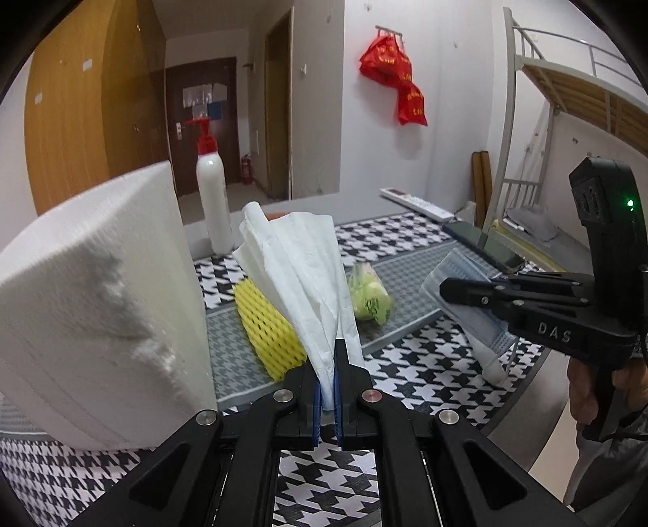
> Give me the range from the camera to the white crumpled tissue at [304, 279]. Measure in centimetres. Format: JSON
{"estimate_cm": 11.8}
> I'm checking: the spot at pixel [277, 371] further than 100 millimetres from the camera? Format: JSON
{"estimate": true}
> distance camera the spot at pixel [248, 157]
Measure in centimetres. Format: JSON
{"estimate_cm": 320.7}
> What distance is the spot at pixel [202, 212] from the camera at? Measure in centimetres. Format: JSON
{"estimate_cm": 250.6}
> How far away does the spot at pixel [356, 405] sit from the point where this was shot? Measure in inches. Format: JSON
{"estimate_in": 3.0}
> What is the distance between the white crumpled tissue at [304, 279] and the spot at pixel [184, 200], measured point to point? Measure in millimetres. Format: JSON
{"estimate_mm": 3606}
